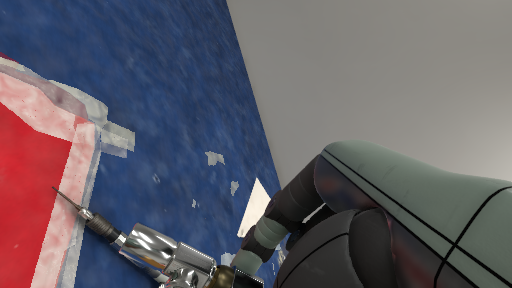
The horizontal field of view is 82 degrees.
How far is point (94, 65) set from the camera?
1.982 feet

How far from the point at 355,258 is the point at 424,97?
3.974ft

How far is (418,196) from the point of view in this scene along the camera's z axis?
0.260 ft

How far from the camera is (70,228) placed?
1.414 feet

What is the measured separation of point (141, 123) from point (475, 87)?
1.106 meters

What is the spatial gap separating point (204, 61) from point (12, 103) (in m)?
0.730

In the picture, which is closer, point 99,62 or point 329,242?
point 329,242

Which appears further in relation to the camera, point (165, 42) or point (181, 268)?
point (165, 42)

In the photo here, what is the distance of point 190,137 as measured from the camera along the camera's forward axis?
0.807 meters

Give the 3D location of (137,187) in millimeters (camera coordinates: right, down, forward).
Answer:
(-229, 84, 574)

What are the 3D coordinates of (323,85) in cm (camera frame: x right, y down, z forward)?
(30.0, -26.0, 132.4)

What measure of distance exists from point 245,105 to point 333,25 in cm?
56.2

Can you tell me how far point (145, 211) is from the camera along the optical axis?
1.863 ft

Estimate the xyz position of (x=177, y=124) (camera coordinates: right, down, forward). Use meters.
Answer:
(-0.205, -0.051, 0.778)

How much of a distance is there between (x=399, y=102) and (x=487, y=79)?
0.283m

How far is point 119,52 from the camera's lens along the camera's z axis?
0.689 meters

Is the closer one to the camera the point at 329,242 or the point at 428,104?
the point at 329,242

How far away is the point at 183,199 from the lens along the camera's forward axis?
678 mm

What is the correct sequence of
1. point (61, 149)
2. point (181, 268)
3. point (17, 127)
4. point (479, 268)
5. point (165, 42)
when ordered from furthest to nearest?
point (165, 42) > point (61, 149) > point (17, 127) > point (181, 268) > point (479, 268)

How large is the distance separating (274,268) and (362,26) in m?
1.062

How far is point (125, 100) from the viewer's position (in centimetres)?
64.2

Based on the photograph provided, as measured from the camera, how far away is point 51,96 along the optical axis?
0.488 m

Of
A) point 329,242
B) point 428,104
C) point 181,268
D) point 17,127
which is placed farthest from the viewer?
point 428,104
